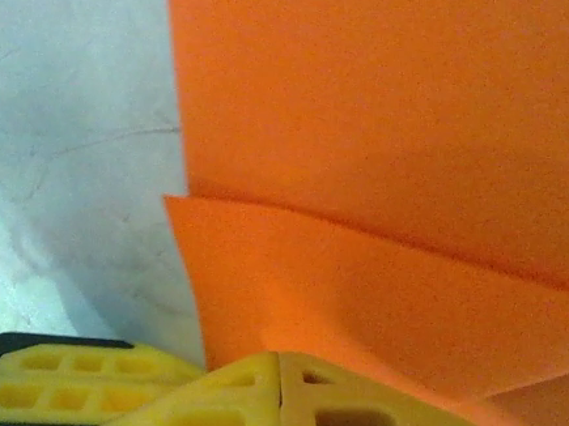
what depth is pixel (266, 299) at
Roughly is fine. Say it as you would aloud. twelve centimetres
Measure the straight-line distance from pixel (340, 260) to pixel (229, 349). Roughly is fine. Say it as you would aloud. five centimetres
Is pixel (340, 260) at less than 19 centimetres from the camera? yes
Is it the case that pixel (107, 17) lies farther from the camera than pixel (356, 272)? yes
